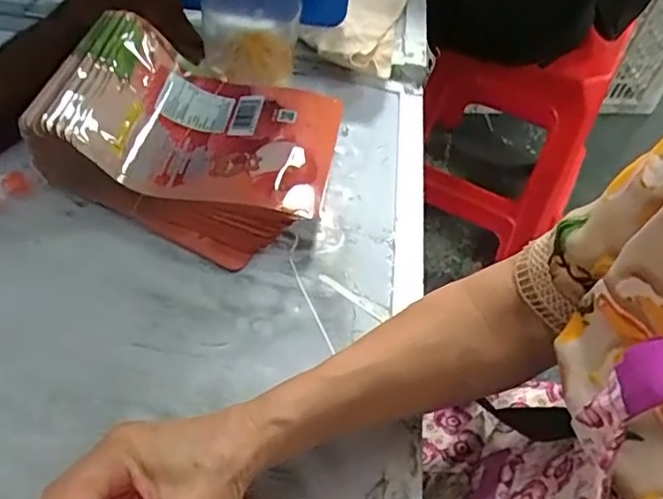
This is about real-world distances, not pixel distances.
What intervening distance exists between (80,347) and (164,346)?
0.206 feet

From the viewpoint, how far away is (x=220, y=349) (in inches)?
17.68

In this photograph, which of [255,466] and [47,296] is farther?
[47,296]

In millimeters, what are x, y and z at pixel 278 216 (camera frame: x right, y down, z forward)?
(-44, -27, 483)

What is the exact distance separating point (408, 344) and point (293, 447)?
9.4 cm

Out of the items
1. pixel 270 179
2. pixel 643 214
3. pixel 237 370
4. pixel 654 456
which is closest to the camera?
pixel 654 456

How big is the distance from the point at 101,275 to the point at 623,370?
0.375m

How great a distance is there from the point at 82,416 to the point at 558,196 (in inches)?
39.04

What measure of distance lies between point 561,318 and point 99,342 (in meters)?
0.322

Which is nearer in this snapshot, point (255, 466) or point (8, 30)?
point (255, 466)

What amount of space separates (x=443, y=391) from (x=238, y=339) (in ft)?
0.519

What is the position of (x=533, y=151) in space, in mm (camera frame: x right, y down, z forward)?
(531, -260, 1622)

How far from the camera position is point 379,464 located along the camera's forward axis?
1.344ft

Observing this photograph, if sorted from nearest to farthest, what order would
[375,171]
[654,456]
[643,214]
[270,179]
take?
[654,456], [643,214], [270,179], [375,171]

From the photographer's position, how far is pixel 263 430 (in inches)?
13.52

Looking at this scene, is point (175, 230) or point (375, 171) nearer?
point (175, 230)

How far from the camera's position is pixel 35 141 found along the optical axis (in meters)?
0.469

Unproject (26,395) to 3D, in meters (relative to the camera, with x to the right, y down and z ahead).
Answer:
(-0.215, 0.103, 0.411)

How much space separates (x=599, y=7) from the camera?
90.2 cm

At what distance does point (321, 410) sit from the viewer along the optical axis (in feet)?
1.178

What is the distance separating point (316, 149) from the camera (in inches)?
21.05

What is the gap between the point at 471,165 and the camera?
1.578 meters

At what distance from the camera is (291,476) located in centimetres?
39.1
